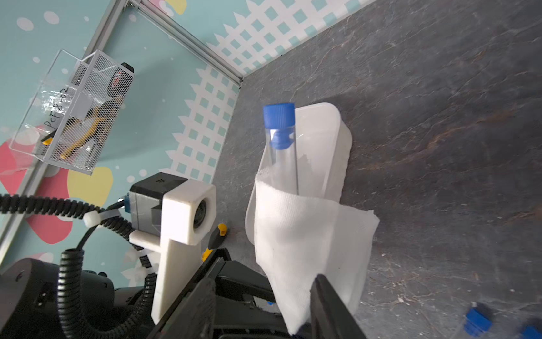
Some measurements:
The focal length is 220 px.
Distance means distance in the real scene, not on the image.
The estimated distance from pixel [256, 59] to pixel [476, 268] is 29.5 inches.
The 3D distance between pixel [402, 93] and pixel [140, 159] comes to 27.0 inches.
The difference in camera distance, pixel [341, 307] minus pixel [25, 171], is -16.1 inches.
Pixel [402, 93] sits 13.8 inches from the camera.
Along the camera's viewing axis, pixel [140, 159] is 25.7 inches out.
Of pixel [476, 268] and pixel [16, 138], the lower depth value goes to pixel [476, 268].
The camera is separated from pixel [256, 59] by 30.1 inches.
